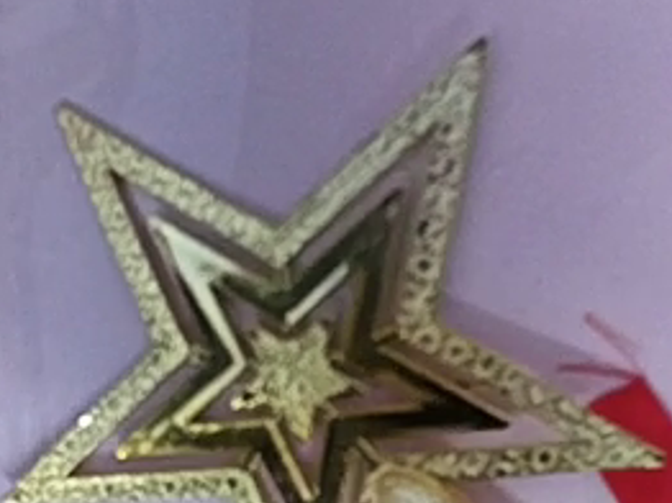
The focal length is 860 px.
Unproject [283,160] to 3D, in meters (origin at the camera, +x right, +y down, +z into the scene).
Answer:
(-0.007, -0.012, 0.111)

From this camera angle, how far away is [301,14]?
0.11 meters

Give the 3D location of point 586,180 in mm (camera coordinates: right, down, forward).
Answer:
(32, -9, 109)

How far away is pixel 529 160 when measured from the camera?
109 millimetres

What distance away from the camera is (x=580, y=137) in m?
0.11

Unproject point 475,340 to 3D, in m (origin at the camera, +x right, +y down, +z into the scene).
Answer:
(0.019, 0.012, 0.113)

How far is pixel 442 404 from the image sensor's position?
11.4cm

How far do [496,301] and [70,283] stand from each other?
0.06 meters

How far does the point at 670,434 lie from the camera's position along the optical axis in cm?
11.1

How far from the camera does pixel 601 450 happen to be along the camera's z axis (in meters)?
0.11

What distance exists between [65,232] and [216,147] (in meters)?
0.02

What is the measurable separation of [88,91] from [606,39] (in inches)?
2.71

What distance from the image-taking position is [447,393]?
0.373ft

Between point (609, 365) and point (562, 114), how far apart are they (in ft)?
0.11

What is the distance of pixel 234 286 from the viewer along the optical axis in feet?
0.37

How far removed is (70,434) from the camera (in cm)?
11.8

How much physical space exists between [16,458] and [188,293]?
0.122ft
